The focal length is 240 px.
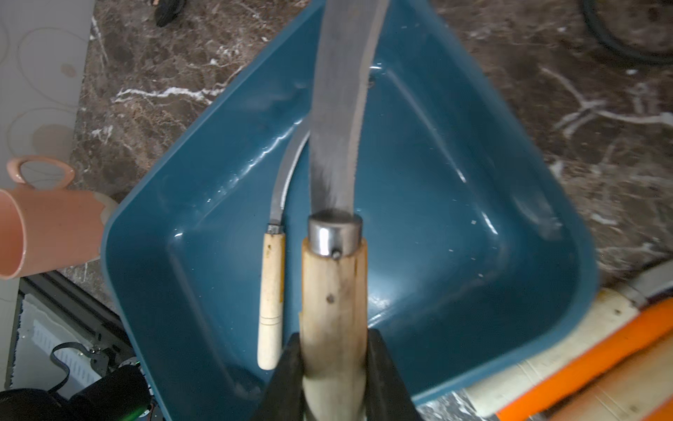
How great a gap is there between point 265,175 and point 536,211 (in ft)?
0.74

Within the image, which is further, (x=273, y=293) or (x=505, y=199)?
(x=273, y=293)

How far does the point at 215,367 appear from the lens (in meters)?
0.27

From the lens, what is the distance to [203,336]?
0.27 meters

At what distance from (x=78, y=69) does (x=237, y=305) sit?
457 millimetres

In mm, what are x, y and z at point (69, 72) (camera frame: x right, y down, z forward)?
(-428, -204, 377)

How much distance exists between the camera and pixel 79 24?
371mm

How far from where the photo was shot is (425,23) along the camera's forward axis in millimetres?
140

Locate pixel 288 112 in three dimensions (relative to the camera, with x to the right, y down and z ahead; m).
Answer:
(-0.045, -0.086, 0.224)

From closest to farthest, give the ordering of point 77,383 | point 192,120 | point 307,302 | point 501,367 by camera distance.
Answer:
point 307,302
point 501,367
point 192,120
point 77,383

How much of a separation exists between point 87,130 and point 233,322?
0.34 m

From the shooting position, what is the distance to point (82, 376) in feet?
1.10

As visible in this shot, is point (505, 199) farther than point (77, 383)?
No

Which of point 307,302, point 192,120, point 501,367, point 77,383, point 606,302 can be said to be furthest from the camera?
point 77,383

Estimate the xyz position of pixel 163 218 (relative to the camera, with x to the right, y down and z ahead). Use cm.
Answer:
(-19.4, 1.0, 26.5)

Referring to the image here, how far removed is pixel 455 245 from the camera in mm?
203

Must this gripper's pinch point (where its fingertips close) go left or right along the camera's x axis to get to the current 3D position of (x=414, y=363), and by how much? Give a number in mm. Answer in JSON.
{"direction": "right", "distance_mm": 58}

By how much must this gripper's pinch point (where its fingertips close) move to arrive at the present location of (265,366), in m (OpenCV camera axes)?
(-0.071, 0.098, 0.143)

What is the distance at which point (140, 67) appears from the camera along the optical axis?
0.31 m

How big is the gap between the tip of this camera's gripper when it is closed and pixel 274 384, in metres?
0.03

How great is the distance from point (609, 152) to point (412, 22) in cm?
17.2

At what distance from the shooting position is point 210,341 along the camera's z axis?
0.28 m

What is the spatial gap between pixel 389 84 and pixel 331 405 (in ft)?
0.71

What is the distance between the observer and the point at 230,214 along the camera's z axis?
0.27 m

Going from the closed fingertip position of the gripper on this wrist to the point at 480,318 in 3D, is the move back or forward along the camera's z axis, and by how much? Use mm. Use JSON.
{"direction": "forward", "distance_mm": 76}

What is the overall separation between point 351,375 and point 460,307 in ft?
0.52

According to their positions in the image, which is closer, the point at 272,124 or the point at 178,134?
the point at 272,124
